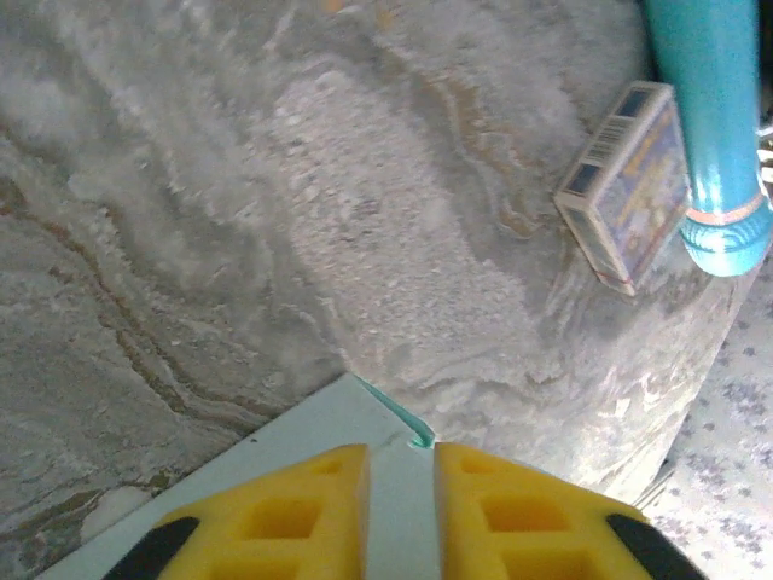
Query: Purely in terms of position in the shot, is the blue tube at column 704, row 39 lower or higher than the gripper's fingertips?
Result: higher
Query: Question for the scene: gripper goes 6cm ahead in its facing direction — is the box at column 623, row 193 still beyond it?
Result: yes
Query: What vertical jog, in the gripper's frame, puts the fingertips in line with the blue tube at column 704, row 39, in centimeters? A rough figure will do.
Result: 8 up
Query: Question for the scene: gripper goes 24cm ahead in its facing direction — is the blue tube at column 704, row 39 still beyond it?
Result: no
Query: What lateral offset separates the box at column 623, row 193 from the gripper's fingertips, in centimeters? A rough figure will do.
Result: 9 to the right
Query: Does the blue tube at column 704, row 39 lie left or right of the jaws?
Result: right
